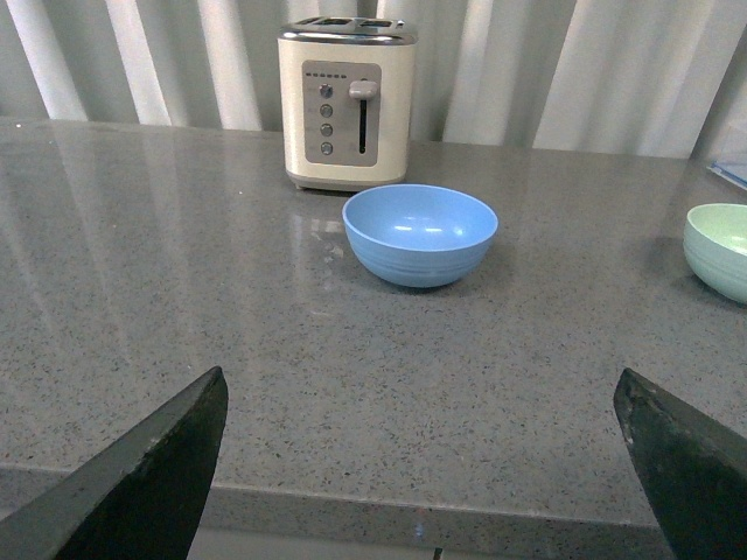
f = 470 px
| side offset the glossy sky-blue round bowl at pixel <420, 233> (cm; count right as positive) | 3.9 |
| end effector to the glossy sky-blue round bowl at pixel <420, 233> axial (cm) | 35.2 |
